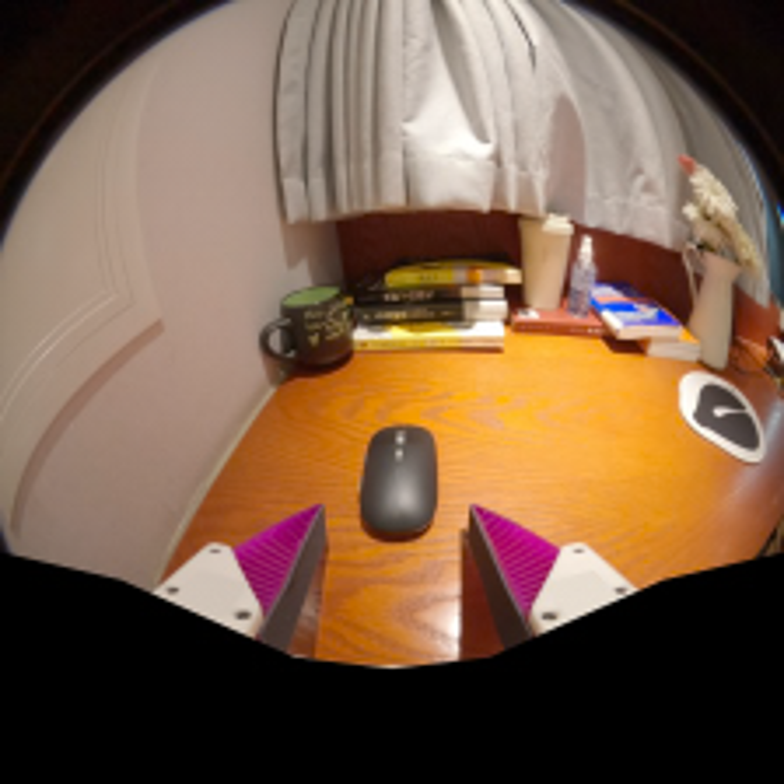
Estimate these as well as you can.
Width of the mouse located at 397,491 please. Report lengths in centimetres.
Around 5 centimetres, I'd say.
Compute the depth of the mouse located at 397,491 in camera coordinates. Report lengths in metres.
0.21 metres.
